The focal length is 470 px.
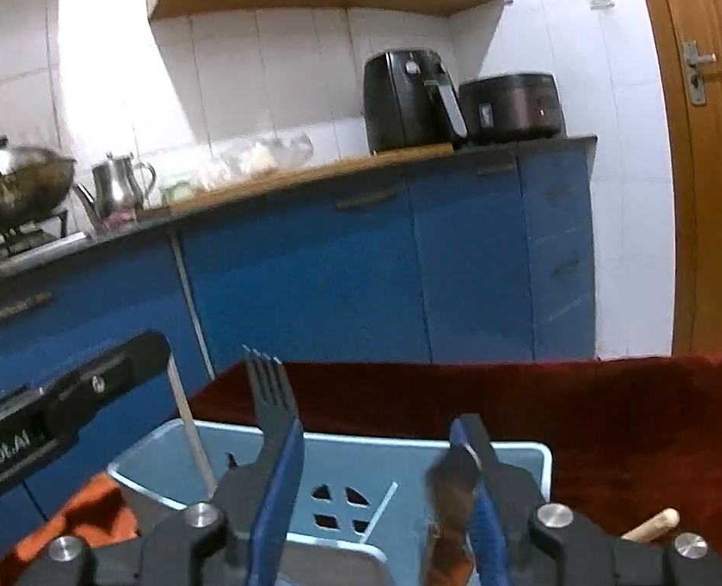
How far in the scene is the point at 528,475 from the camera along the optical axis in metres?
0.091

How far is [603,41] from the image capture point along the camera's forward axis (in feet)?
3.717

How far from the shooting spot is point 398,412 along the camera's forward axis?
40.0 centimetres

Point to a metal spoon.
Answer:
[450, 528]

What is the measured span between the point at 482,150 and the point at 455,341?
0.443 m

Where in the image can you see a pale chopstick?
(193, 428)

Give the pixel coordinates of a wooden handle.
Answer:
(654, 524)

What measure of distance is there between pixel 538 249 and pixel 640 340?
0.542 metres

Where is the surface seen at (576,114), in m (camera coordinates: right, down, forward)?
(0.677, -0.573, 1.307)

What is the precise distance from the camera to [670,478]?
237mm

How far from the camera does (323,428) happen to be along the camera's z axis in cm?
39.3

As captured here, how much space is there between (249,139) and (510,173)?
69.9cm

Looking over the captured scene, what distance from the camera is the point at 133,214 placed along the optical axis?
3.183ft

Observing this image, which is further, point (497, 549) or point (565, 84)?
point (565, 84)

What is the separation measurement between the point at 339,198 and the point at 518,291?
59.7 cm

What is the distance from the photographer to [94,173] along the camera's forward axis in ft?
3.100

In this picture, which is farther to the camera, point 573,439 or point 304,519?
point 573,439

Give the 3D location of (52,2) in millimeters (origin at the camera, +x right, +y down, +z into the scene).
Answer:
(-794, -749, 841)

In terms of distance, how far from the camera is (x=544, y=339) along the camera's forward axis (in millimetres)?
1297

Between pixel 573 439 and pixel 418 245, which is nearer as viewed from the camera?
pixel 573 439

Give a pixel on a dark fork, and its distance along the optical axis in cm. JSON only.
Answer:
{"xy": [269, 382], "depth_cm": 19.2}
